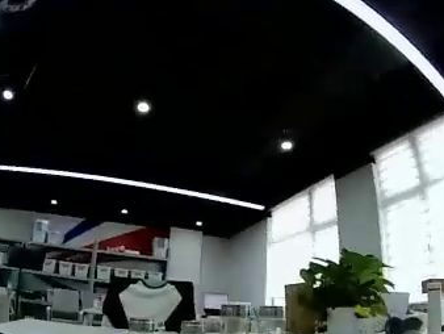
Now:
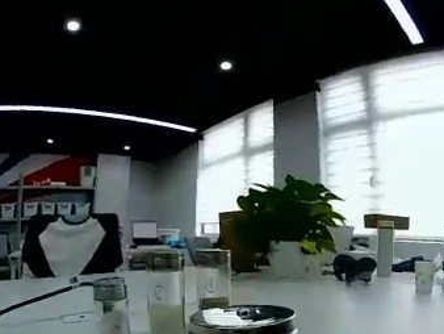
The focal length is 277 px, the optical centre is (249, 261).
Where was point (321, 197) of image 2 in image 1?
[372, 266]
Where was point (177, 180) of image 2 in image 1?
[248, 256]
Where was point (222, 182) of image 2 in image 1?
[291, 258]
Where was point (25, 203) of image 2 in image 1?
[99, 266]
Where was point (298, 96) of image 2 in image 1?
[356, 170]
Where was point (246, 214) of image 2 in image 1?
[307, 285]
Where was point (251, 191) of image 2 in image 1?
[311, 264]
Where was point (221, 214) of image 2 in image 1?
[286, 287]
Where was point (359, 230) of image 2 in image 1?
[416, 297]
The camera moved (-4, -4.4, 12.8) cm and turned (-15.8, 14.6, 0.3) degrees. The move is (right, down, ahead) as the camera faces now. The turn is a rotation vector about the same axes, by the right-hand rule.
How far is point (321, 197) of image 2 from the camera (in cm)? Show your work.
Same point in image 1: (372, 266)
Lens distortion: too large to triangulate
Depth ≈ 91.6 cm
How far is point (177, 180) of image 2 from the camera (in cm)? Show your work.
Same point in image 1: (248, 256)
Lens distortion: small
Without the rotation = (248, 256) rotated by (15.8, -14.6, -0.3) degrees = (173, 175)
Shift in y = 175 - 180 = -5 px, too small to triangulate
Depth ≈ 477.9 cm
